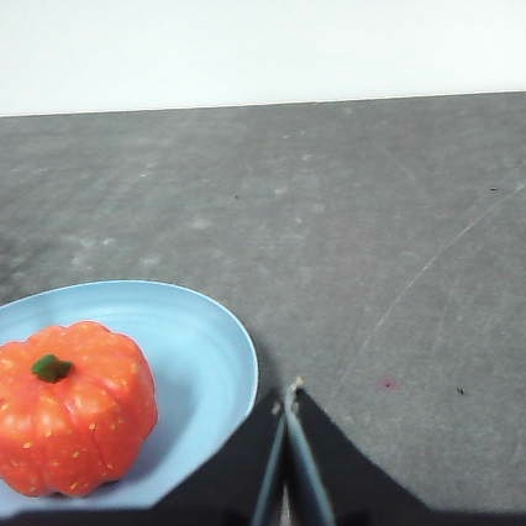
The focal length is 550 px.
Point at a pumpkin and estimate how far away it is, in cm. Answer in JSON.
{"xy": [62, 406], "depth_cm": 22.7}
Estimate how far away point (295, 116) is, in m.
0.686
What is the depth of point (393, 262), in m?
0.395
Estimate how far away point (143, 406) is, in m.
0.251
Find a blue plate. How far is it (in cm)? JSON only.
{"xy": [208, 358], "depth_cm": 31.9}
